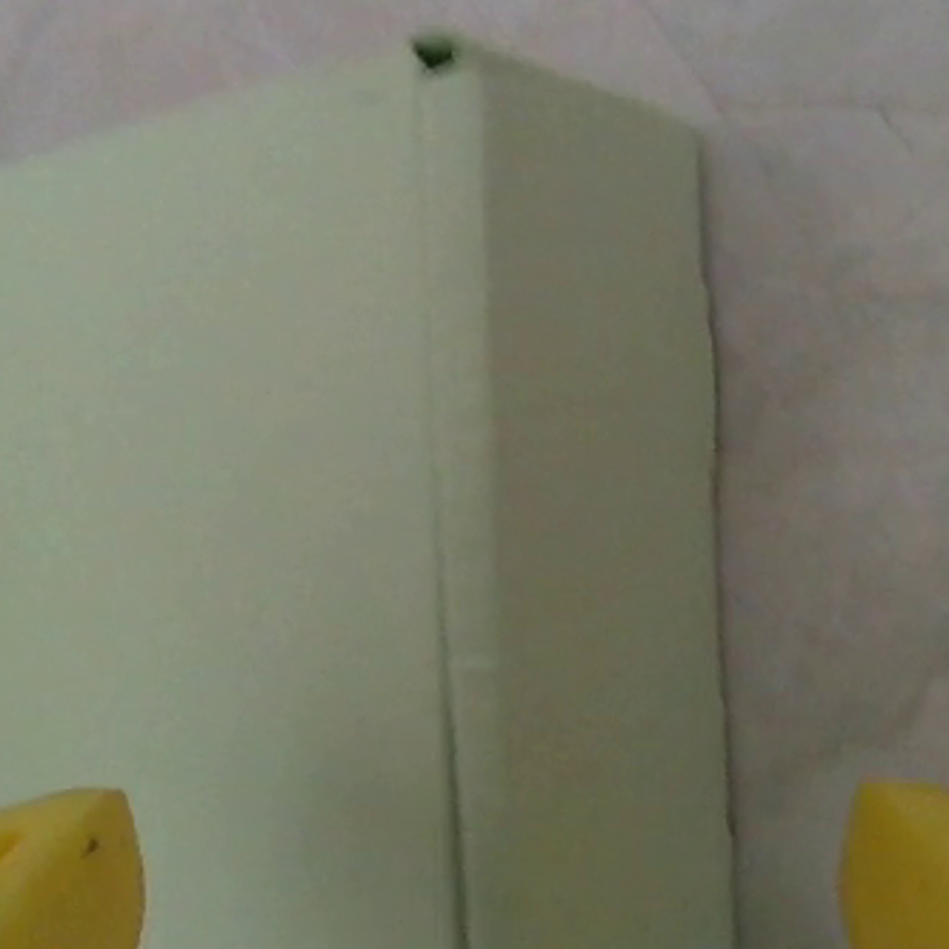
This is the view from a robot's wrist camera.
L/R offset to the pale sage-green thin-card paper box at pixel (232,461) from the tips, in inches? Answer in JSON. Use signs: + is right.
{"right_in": -1.0}
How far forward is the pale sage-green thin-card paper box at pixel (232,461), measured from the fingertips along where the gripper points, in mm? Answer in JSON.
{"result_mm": 30}
